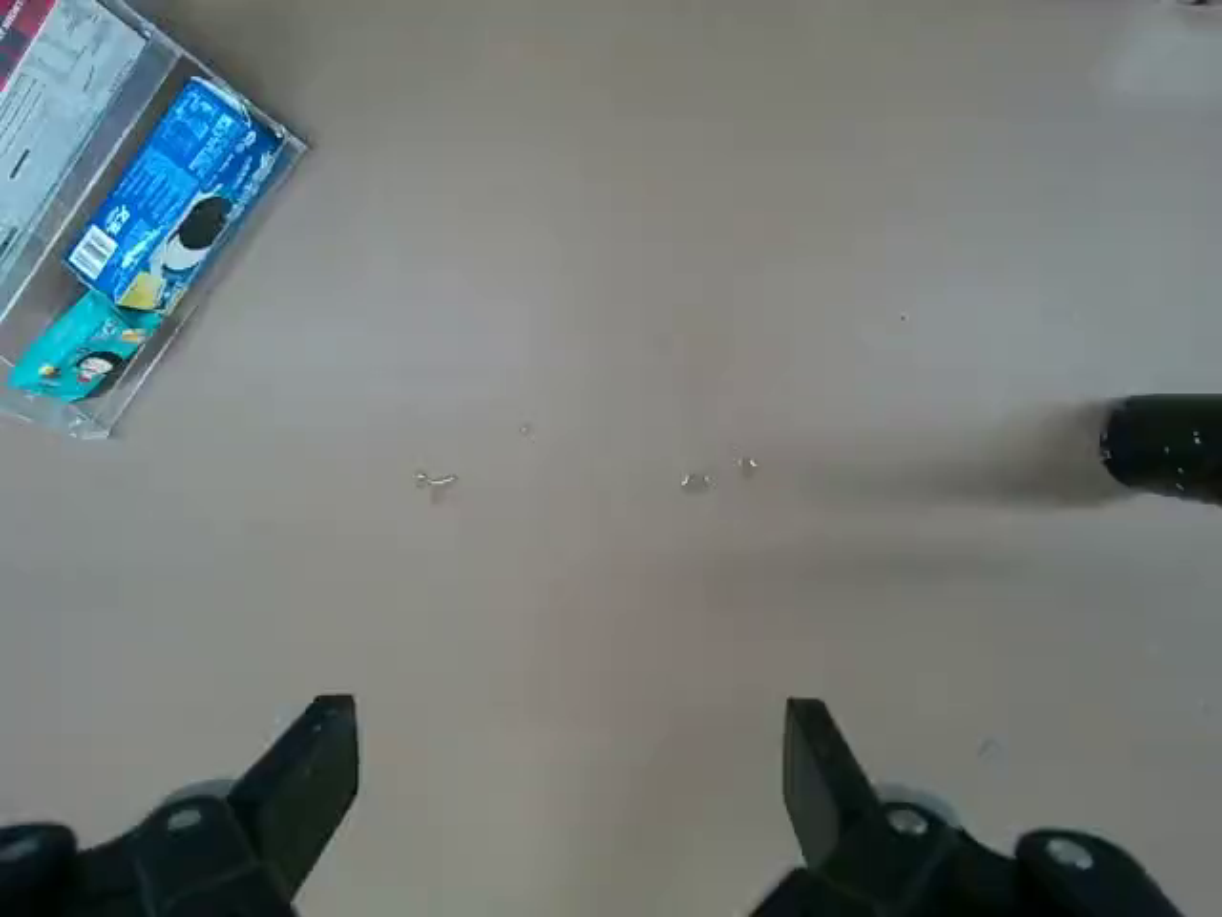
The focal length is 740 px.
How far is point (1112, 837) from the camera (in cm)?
68.9
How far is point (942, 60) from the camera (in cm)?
61.4
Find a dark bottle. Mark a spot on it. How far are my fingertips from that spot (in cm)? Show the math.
Where the fingertips would meet: at (575, 709), depth ≈ 15.6 cm
Dark bottle: at (1165, 449), depth ≈ 57.6 cm
Ahead = object depth - fingertip depth = 57.6 - 15.6 = 42.0 cm
Right of the fingertips ≈ 44.1 cm
Down from the fingertips ≈ -6.6 cm
Distance = √(ahead² + right² + down²) = √(42.0² + 44.1² + (-6.6)²) = 61.3 cm
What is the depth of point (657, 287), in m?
0.63
